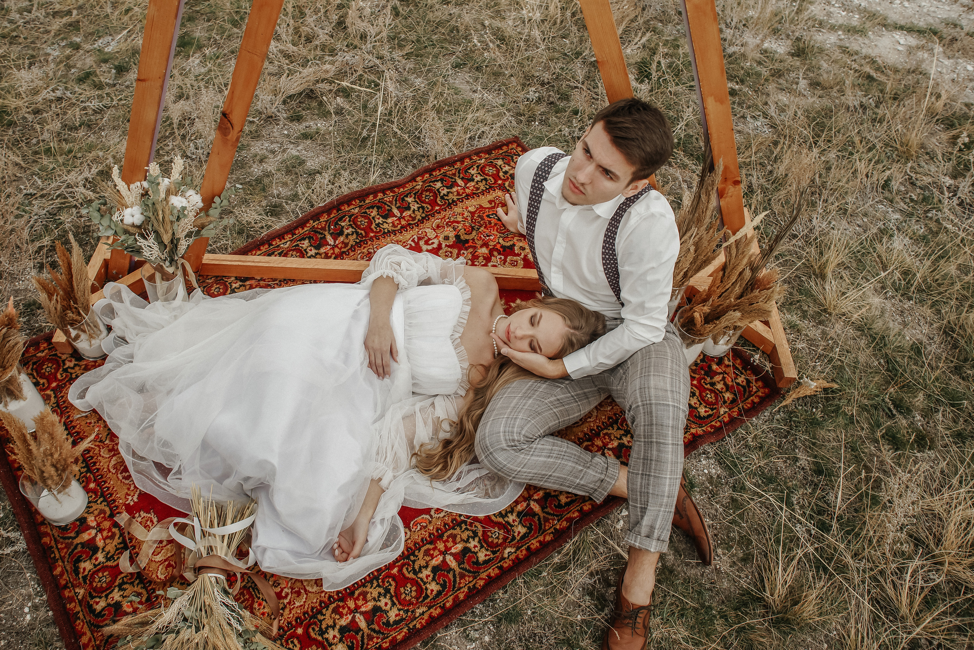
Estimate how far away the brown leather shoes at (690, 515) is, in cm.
165.0
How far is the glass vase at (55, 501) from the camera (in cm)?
160.3
